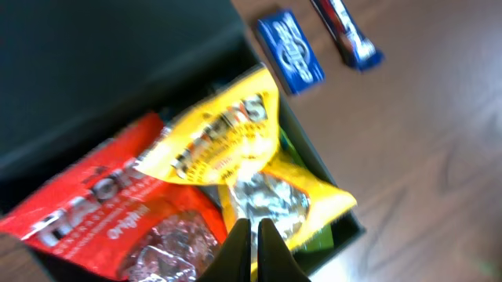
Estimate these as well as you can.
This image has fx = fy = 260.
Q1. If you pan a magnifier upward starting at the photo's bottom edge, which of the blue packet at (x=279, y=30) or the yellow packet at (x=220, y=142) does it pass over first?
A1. the yellow packet

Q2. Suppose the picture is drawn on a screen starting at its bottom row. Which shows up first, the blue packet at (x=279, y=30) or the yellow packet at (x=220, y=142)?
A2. the yellow packet

